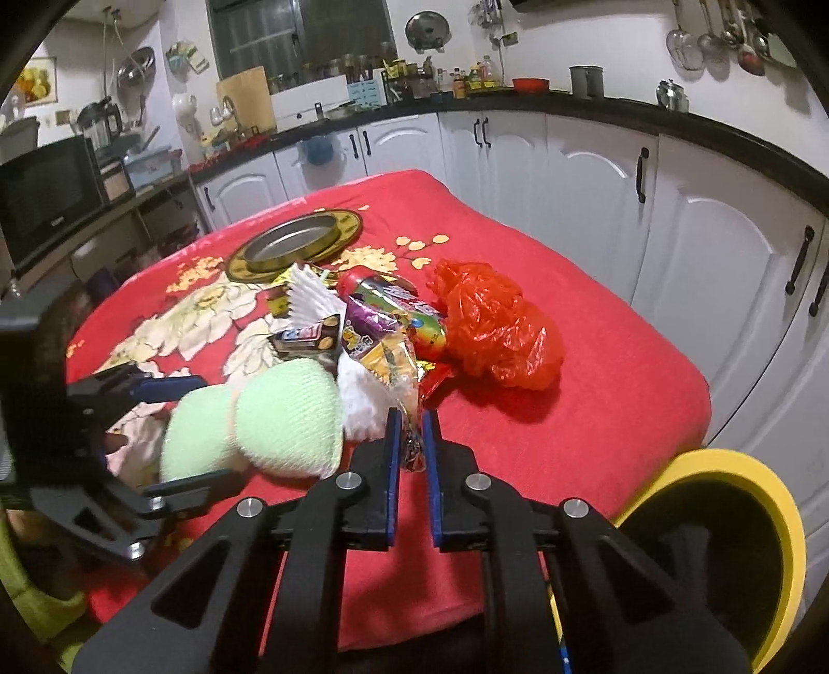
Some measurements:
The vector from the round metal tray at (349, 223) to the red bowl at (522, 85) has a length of 928 mm.
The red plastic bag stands 53 mm high.
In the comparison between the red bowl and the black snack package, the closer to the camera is the black snack package.
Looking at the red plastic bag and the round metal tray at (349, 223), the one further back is the round metal tray.
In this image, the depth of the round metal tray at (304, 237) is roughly 418 mm.
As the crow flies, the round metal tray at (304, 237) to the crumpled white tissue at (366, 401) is 342 mm.
